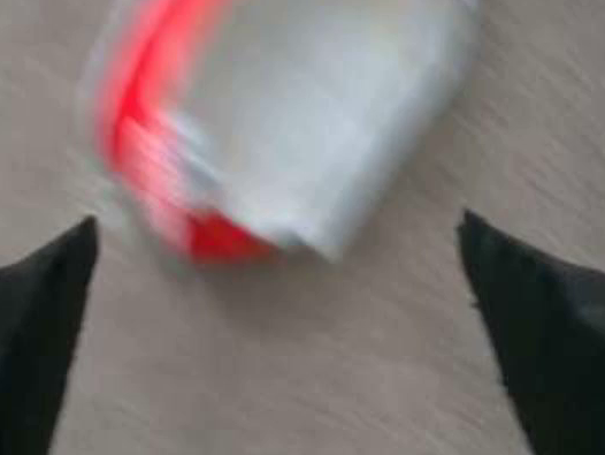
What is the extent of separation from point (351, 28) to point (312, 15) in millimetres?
13

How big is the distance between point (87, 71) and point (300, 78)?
0.13 m

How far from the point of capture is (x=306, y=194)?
0.19 metres

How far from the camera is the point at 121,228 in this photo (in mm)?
245

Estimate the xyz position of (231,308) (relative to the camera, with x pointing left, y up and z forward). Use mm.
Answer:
(28, -24, 220)

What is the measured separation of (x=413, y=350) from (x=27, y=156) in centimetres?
20.3

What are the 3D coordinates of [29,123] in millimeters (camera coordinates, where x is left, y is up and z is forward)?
(141, 40, 276)

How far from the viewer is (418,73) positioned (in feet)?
0.59

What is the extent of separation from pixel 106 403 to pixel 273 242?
0.10 meters

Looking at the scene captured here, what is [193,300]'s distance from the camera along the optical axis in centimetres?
22.6

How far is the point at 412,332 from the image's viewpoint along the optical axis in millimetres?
195

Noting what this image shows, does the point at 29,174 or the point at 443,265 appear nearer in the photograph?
the point at 443,265

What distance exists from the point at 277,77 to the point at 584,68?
0.318 feet

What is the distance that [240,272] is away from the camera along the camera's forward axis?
0.722 ft

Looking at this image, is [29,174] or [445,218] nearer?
[445,218]

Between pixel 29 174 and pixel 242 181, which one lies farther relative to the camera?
pixel 29 174

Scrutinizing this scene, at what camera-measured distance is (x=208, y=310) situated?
22.3 cm

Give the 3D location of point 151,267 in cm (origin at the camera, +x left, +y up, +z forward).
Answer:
(6.6, -1.3, 23.7)

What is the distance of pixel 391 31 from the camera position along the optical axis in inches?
7.20

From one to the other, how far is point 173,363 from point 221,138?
0.250 ft

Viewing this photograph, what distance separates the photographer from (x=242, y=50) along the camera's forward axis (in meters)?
0.19
